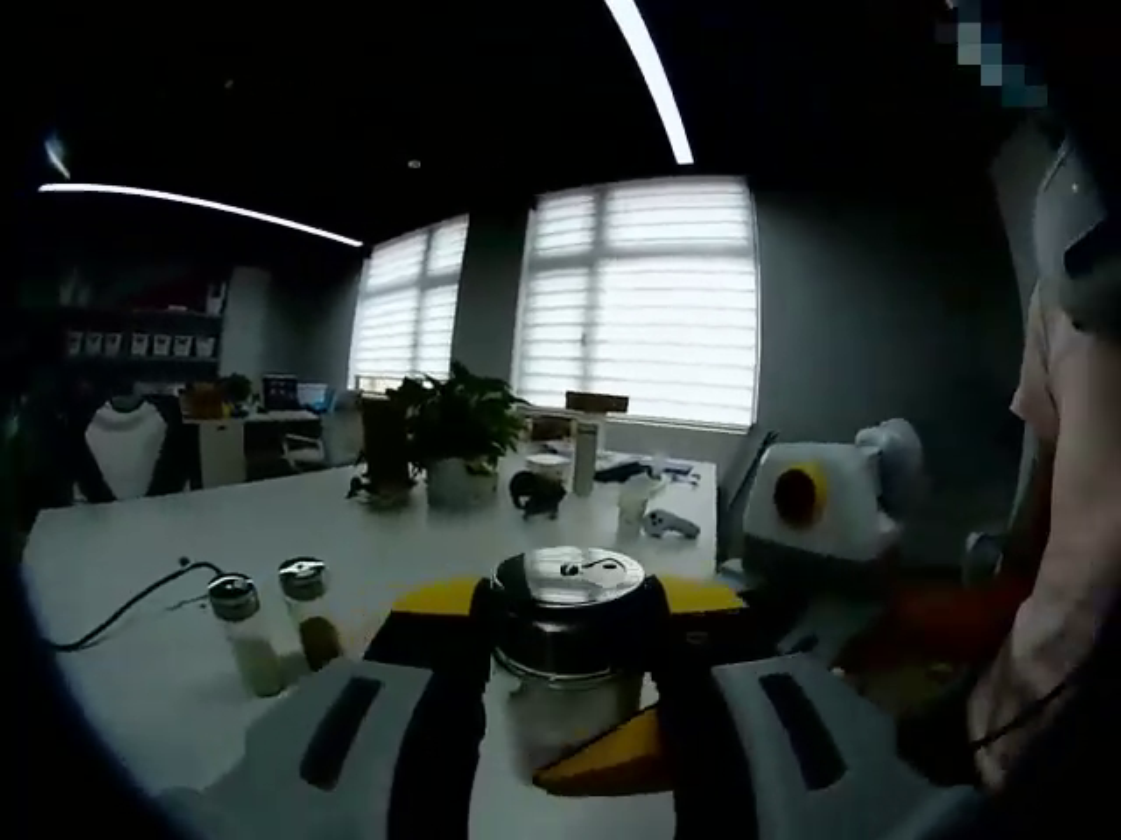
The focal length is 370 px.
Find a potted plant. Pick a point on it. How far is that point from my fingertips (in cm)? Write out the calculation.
Where the fingertips would meet: at (564, 558), depth: about 12.4 cm
Potted plant: at (461, 419), depth: about 89.4 cm
Forward = object depth - fingertip depth = 89.4 - 12.4 = 77.0 cm
Right of the fingertips: about -27.3 cm
Down from the fingertips: about -4.4 cm
Straight-line distance = sqrt(forward^2 + right^2 + down^2) = sqrt(77.0^2 + (-27.3)^2 + (-4.4)^2) = 81.8 cm
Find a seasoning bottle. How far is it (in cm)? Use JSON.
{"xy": [302, 573], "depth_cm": 26.4}
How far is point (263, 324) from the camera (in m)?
3.434
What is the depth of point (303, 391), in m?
2.727
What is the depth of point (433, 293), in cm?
313.0
